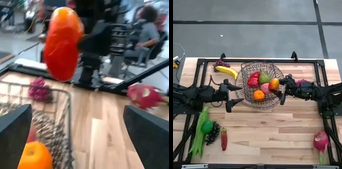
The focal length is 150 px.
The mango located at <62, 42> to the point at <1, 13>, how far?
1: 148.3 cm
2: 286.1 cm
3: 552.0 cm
3: 552.0 cm
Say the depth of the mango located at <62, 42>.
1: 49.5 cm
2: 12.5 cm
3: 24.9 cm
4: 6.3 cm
3: 24.9 cm
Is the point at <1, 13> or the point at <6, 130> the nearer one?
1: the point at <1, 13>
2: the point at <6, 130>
2: the point at <6, 130>
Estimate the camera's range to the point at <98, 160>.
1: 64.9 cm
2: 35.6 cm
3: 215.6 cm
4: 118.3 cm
2: 35.6 cm
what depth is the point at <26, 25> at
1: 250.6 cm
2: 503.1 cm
2: 503.1 cm
